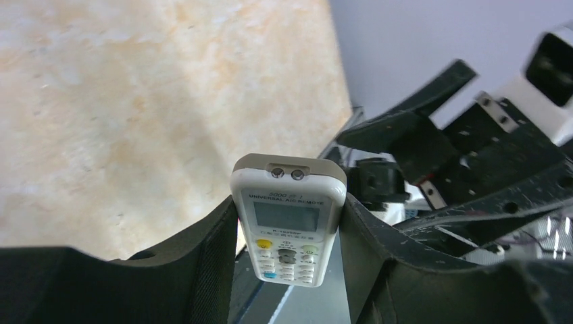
> Depth-wise, how much farther is the surface at (373, 41) than the surface at (365, 265)? (Unit: inches) Return JSON.
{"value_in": 22.6}
> Is the surface at (180, 267) or the surface at (223, 166) the nearer one? Return JSON.
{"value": "surface at (180, 267)"}
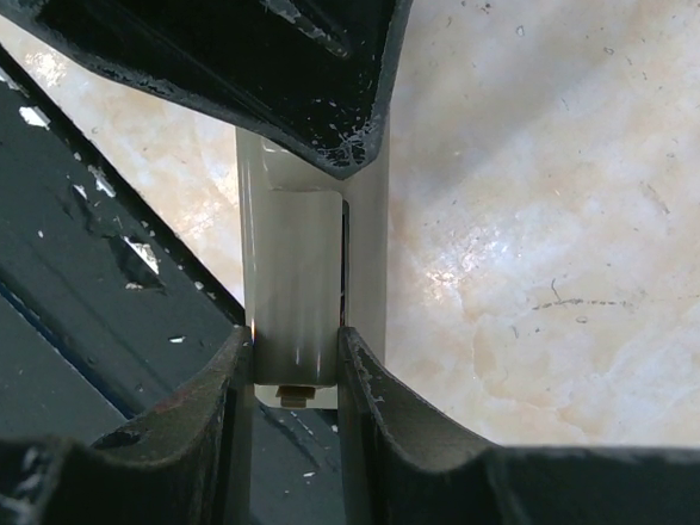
> Depth-wise, how much farther is the surface at (221, 153) than the surface at (278, 29)? (Unit: inches) Return JSON.
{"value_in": 3.6}
> Is the surface at (666, 57) or the surface at (635, 401) the nearer one? Return JSON.
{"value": "surface at (666, 57)"}
